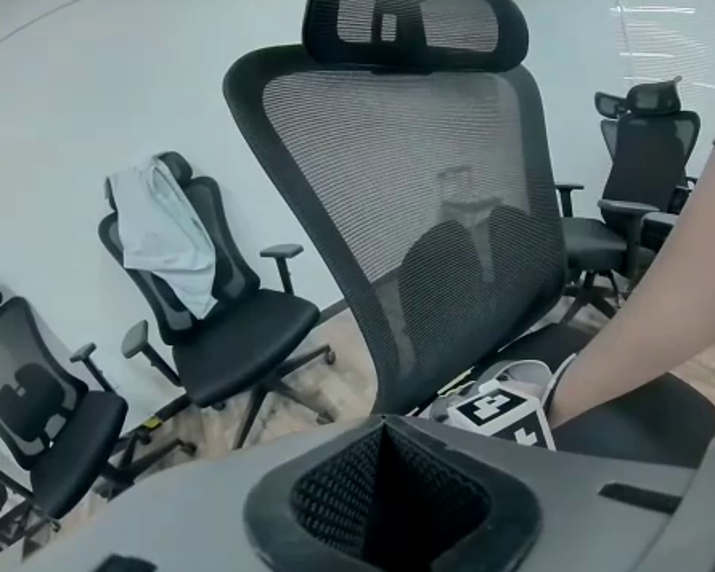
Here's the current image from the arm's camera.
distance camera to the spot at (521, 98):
12.4in
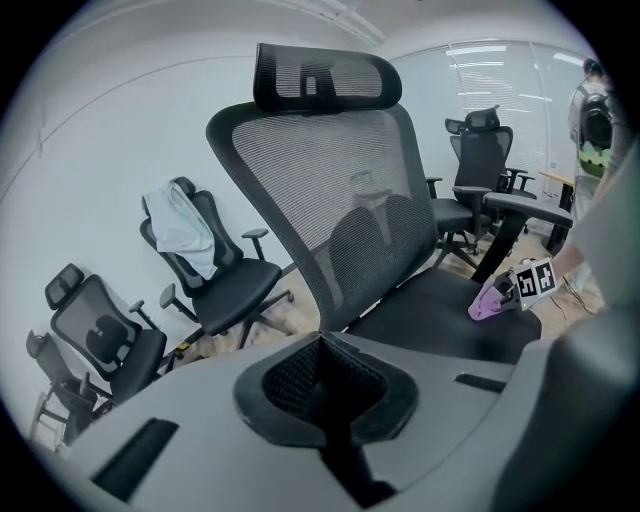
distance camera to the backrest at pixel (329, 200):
10.7in
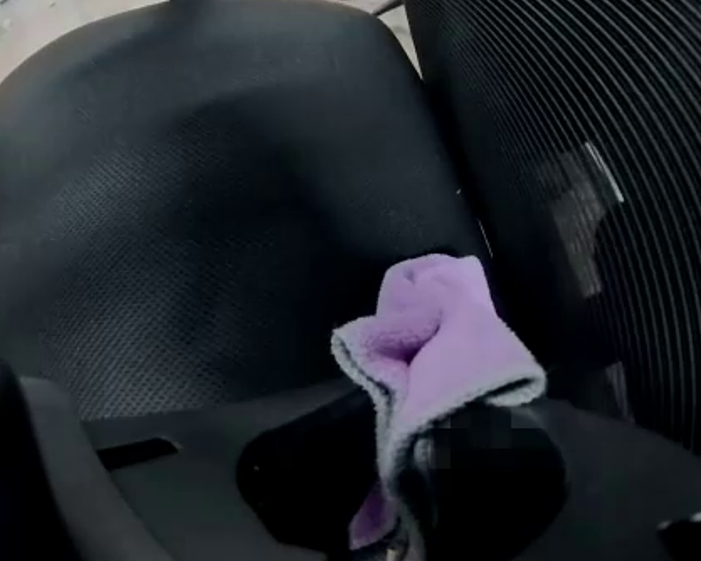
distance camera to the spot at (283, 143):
5.0in
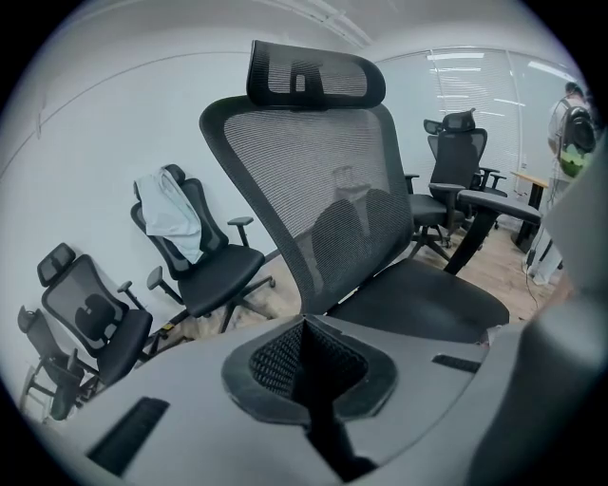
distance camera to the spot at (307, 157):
10.2in
